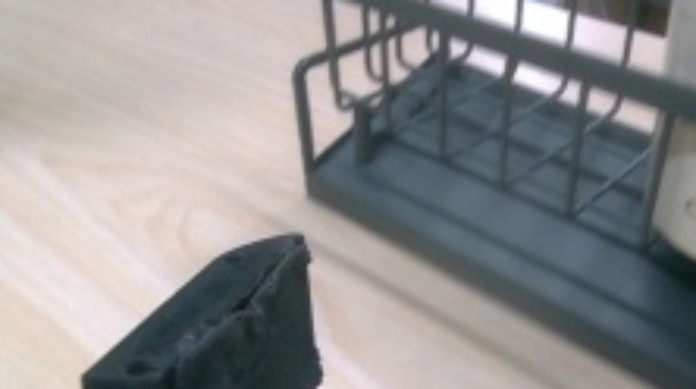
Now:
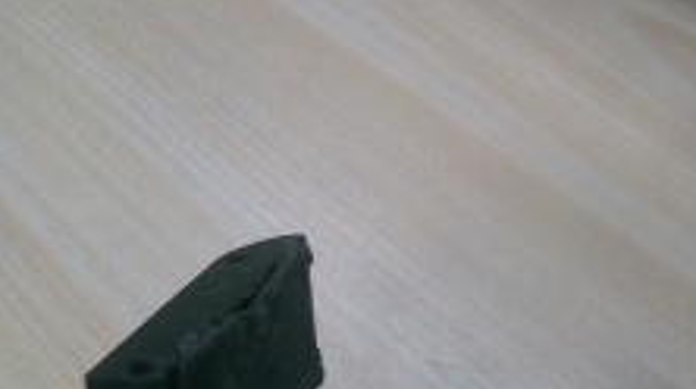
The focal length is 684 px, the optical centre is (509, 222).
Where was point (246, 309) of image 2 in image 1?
on the gripper
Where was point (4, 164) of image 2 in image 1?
out of view
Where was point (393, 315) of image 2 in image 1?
out of view
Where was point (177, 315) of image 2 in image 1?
on the gripper
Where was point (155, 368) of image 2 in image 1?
on the gripper
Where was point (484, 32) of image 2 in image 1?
out of view
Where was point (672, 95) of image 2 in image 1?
out of view
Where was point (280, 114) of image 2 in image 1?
out of view
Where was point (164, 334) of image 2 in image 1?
on the gripper
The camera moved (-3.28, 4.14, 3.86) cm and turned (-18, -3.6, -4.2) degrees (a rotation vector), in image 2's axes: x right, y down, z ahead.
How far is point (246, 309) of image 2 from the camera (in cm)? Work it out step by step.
In image 1: it moves with the camera, so can't triangulate
Estimated depth ≈ 7.6 cm
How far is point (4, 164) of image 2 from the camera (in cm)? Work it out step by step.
In image 1: out of view, so can't triangulate
Estimated depth ≈ 15.0 cm
